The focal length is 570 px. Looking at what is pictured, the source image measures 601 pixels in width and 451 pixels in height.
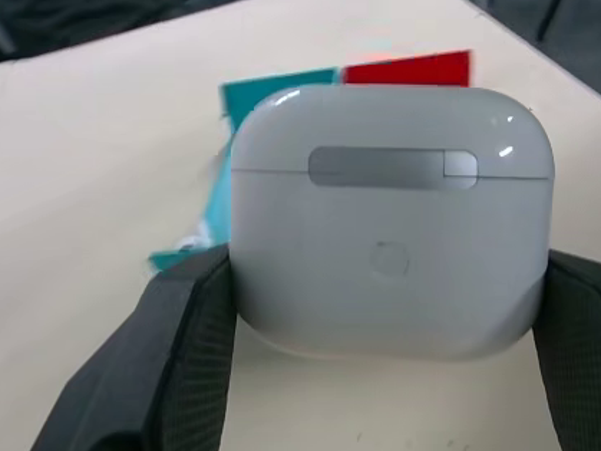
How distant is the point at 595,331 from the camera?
0.07 meters

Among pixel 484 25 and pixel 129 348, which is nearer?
pixel 129 348

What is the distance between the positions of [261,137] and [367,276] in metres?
0.03

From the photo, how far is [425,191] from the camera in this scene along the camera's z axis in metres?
0.09

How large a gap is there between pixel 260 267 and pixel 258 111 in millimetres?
26

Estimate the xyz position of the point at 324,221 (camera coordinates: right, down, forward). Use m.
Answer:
(0.004, 0.000, 0.090)

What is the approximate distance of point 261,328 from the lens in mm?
98

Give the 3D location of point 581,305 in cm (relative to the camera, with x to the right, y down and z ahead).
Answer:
(4.0, 1.1, 7.8)

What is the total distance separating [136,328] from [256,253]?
0.03m

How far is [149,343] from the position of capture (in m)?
0.07

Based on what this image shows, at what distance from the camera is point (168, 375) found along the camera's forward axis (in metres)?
0.07

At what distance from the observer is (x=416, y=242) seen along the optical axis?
0.09 m

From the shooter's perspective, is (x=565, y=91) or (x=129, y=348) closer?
(x=129, y=348)

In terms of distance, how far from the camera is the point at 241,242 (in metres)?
0.10

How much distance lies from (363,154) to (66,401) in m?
0.05

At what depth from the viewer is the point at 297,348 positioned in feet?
0.32

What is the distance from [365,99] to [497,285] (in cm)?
3.6

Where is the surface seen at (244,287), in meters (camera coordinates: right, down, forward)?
(-0.009, 0.011, 0.096)

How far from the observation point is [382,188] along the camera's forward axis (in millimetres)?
89

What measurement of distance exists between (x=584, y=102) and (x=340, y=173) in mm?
330
